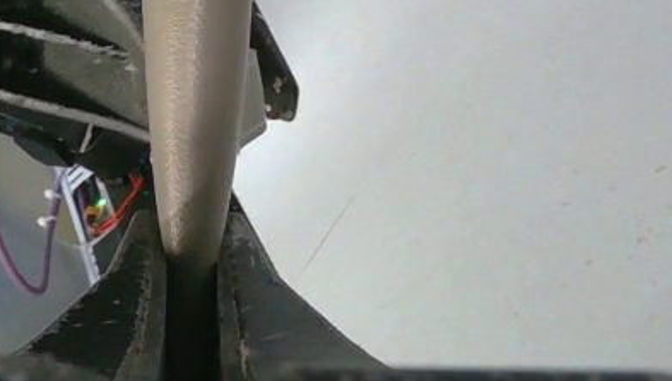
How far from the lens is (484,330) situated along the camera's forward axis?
0.439 meters

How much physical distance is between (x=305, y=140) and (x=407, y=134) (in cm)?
8.0

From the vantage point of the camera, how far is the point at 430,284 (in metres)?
0.465

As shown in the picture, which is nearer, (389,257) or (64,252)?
(389,257)

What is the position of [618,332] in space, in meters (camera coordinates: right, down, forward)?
(0.139, 0.071, 0.410)

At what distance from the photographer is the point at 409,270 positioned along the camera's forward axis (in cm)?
47.3

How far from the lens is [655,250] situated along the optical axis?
1.361 feet

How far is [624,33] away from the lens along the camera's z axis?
0.464 metres

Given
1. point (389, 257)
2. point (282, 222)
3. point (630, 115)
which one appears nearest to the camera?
point (630, 115)

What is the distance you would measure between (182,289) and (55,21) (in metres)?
0.138

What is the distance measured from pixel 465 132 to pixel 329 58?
0.429 feet

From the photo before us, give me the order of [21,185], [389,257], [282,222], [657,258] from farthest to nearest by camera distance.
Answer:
1. [21,185]
2. [282,222]
3. [389,257]
4. [657,258]

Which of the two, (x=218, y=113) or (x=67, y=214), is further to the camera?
(x=67, y=214)

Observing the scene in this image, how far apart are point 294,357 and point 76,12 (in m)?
0.156

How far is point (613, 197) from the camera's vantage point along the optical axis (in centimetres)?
43.4

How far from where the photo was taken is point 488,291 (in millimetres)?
447

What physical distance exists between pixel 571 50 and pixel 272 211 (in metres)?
0.223

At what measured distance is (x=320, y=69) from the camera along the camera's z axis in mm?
564

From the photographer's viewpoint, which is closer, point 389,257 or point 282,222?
point 389,257

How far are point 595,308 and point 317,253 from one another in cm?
17.3

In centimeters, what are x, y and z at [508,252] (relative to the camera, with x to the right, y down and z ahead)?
(9.5, 3.4, 44.9)

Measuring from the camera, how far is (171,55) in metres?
0.105

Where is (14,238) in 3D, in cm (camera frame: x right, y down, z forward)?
(-30.6, 4.7, 66.4)
